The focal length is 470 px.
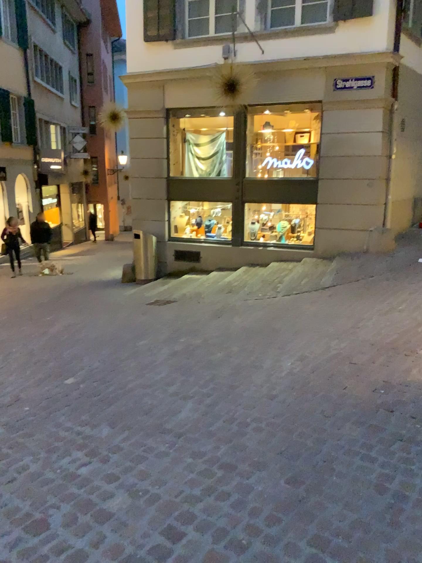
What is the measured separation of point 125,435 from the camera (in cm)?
280

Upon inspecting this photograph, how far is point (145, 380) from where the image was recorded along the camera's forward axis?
3.68 m

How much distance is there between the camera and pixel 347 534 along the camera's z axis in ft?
6.27

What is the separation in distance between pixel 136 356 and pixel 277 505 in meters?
2.45

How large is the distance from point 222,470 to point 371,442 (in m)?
0.88

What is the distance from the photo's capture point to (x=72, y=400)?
336 cm

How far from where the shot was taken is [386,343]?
13.9 ft

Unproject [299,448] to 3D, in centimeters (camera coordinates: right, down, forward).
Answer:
(49, 95, 257)

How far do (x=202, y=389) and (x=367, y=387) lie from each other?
119cm

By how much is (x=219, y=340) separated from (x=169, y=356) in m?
0.63

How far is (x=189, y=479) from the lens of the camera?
7.58ft

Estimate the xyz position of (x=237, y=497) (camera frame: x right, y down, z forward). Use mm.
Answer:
(126, 1027, 2160)

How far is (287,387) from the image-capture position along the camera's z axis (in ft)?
11.1

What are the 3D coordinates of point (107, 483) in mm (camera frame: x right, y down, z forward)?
(-504, 1026, 2295)

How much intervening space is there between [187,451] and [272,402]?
0.80 metres

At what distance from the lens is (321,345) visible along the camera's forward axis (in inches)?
169

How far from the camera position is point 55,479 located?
2.35 meters
